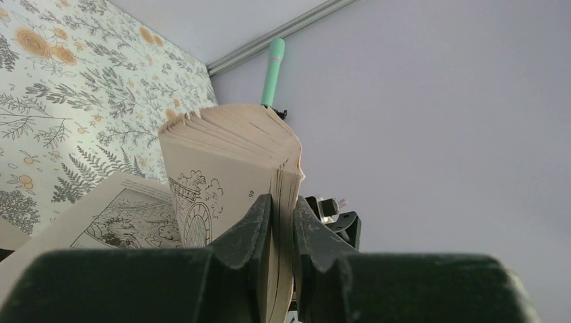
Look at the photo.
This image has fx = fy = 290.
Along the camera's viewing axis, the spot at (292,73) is 83 cm out.
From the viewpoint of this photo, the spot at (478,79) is 69 cm away.
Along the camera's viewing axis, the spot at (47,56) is 40 cm out.
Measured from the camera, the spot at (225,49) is 86 cm away.
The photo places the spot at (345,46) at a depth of 79 cm.
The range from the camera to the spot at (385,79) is 75 cm.
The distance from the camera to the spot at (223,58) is 89 cm.
